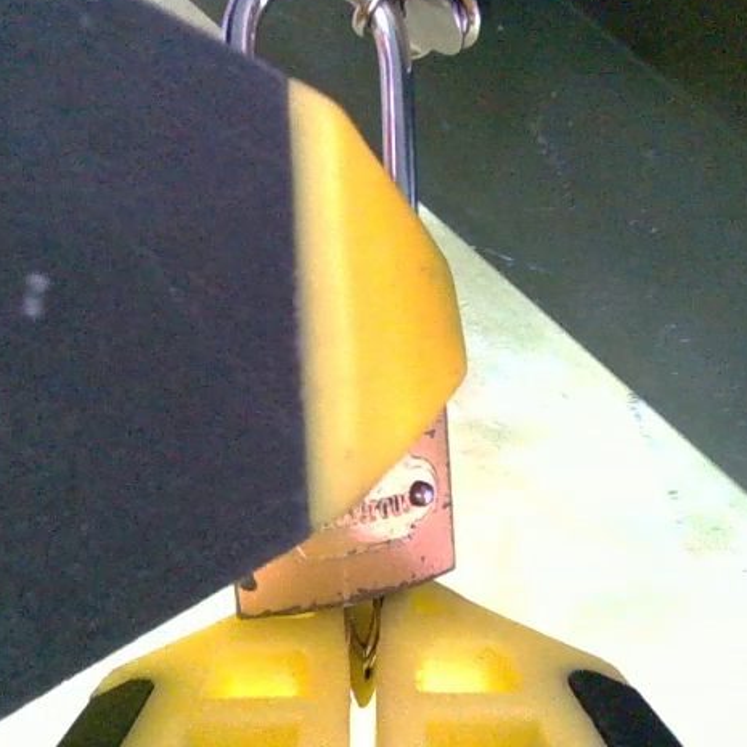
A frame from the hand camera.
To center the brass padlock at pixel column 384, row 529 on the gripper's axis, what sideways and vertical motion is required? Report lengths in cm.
0.3 cm right / 2.1 cm up.
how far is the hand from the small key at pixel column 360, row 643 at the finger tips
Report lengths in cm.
Around 1.6 cm.
